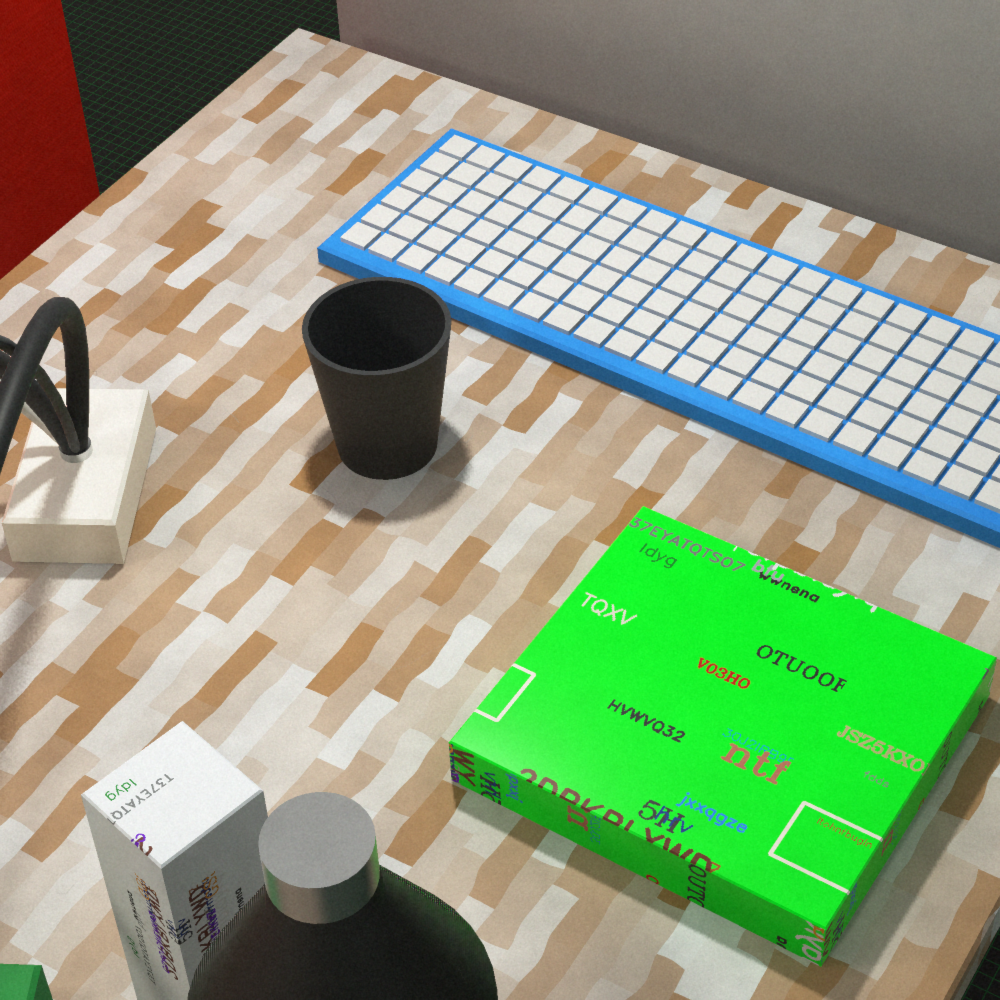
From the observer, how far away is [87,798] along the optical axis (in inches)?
28.01

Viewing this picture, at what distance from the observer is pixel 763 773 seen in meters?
0.918

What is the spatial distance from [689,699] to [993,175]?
17.18 inches

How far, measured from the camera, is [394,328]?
108.8 centimetres

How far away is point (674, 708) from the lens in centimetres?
94.4

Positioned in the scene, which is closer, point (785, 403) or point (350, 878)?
point (350, 878)

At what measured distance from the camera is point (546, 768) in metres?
0.923

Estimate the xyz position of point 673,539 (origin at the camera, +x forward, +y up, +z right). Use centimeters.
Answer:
(101.5, -1.8, 8.1)

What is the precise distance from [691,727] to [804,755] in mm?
50

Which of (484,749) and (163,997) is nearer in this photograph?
(163,997)

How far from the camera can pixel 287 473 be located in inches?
43.05

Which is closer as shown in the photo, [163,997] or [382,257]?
[163,997]

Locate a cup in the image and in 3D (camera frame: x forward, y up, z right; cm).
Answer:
[383,403], at (104.0, 4.6, -5.6)

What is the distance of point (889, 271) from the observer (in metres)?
1.190

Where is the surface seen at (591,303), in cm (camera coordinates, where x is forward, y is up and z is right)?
(115.3, 10.4, 4.8)

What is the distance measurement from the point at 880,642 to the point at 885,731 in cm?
5.0

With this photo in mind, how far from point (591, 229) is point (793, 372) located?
15.5cm

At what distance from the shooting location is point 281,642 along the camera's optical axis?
3.329ft
